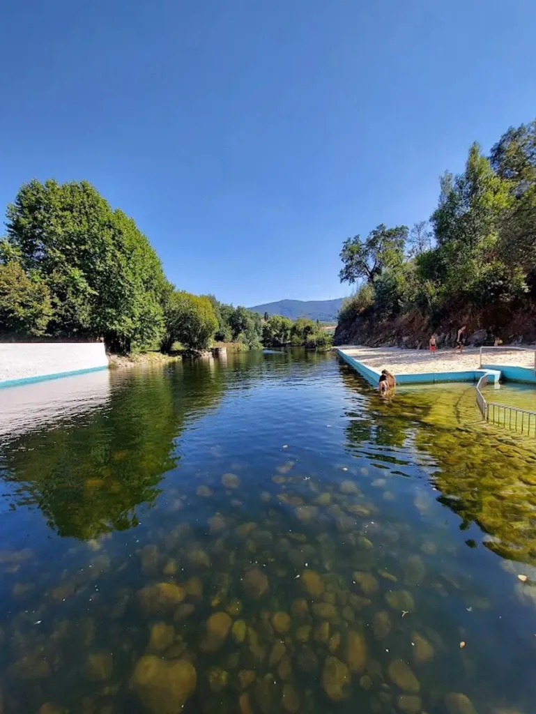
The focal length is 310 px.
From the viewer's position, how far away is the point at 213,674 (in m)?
2.38

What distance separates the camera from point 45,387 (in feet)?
61.8

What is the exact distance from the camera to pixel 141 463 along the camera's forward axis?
6.83 metres

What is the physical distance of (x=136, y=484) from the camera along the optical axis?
580 cm

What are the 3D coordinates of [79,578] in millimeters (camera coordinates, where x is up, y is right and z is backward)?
(-2453, -2093, -3484)

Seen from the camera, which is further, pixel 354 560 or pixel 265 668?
pixel 354 560

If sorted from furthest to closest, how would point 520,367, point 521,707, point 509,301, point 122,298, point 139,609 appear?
point 122,298 > point 509,301 > point 520,367 > point 139,609 > point 521,707

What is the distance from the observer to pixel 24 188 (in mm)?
29812

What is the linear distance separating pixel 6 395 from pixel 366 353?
86.7 ft

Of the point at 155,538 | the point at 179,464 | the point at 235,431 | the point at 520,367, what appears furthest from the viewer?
the point at 520,367

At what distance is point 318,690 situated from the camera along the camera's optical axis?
7.32ft

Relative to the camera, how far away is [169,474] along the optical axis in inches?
241

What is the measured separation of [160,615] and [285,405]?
8.80m

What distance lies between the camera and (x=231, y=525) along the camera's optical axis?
4266 millimetres

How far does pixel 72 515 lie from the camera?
191 inches

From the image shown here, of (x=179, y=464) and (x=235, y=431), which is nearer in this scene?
(x=179, y=464)

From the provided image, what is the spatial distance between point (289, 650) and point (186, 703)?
2.69 ft

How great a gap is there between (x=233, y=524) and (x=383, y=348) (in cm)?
3438

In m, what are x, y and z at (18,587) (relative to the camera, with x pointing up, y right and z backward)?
(-2.50, -2.71, -3.42)

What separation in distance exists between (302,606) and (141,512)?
289 cm

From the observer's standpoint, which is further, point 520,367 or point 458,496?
point 520,367

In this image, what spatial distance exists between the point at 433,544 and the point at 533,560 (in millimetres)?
963

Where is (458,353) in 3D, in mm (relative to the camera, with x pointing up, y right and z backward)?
(257, 12785, -21047)
